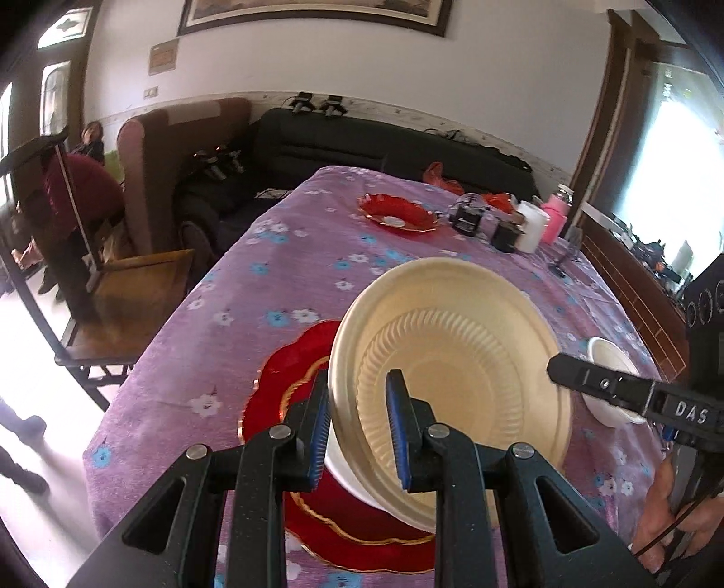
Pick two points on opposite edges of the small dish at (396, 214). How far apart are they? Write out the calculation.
Real span ~ 15.7 cm
Opposite edges: (358, 203), (437, 223)
Span in pixels = sqrt((437 - 358)**2 + (223 - 203)**2) = 81 px
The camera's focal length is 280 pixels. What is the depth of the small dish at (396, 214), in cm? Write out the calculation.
Depth = focal length * real span / span in pixels = 280 * 15.7 / 81 = 54.3 cm
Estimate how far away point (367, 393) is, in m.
0.14
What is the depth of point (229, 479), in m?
0.06
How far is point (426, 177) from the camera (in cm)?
128.4
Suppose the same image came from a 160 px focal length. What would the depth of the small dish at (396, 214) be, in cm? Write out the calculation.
Depth = focal length * real span / span in pixels = 160 * 15.7 / 81 = 31.0 cm
